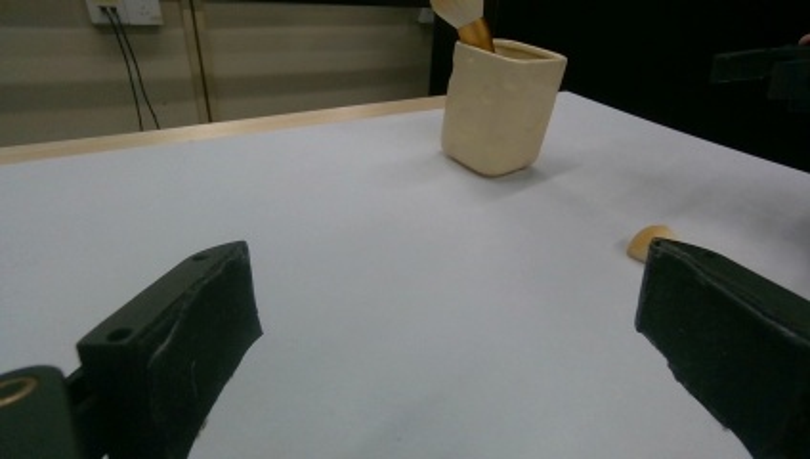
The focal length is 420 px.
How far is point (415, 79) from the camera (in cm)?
187.6
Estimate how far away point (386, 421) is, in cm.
18.3
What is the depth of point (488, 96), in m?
0.356
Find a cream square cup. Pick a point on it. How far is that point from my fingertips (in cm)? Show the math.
Where the fingertips would meet: pixel (440, 257), depth ~ 11.4 cm
Cream square cup: pixel (501, 106), depth ~ 35.3 cm
Forward = object depth - fingertip depth = 35.3 - 11.4 = 23.9 cm
Right of the fingertips ~ 7.2 cm
Down from the fingertips ~ -11.3 cm
Total distance = sqrt(forward**2 + right**2 + down**2) = sqrt(23.9**2 + 7.2**2 + (-11.3)**2) = 27.4 cm
